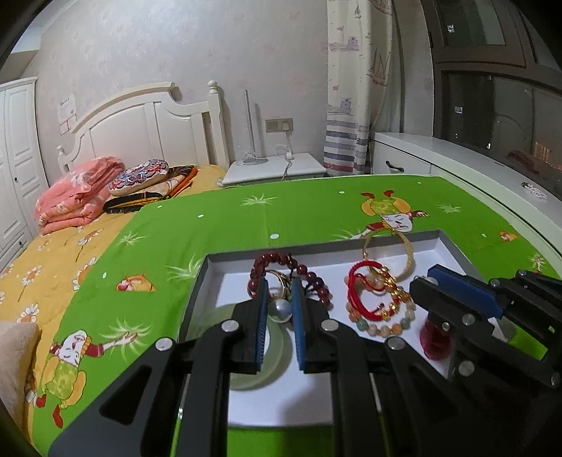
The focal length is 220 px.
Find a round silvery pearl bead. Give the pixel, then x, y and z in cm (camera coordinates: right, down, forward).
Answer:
(279, 311), at (0.0, 4.6, 11.8)

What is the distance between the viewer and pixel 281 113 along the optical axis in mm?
1232

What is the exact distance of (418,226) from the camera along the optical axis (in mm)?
290

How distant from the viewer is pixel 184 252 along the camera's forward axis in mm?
287

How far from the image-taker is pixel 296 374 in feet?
0.46

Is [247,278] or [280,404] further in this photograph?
[247,278]

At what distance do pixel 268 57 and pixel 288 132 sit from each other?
53.4cm

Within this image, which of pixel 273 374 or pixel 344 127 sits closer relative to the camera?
pixel 273 374

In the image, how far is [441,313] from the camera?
0.264 ft

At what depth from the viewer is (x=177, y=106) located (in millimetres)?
1091

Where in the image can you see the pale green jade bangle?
[278, 349]

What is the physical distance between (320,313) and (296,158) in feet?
4.19

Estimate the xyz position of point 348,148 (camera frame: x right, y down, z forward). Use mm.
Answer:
(349, -418, 1011)

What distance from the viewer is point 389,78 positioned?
0.70 meters

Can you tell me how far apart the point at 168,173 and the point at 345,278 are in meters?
1.23

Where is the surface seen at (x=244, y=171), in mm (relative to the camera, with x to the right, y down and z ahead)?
(-195, -331, 1156)

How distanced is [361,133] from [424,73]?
53.0cm

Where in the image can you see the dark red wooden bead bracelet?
[315, 281]

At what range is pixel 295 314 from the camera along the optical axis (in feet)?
0.29

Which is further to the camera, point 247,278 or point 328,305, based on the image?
point 247,278
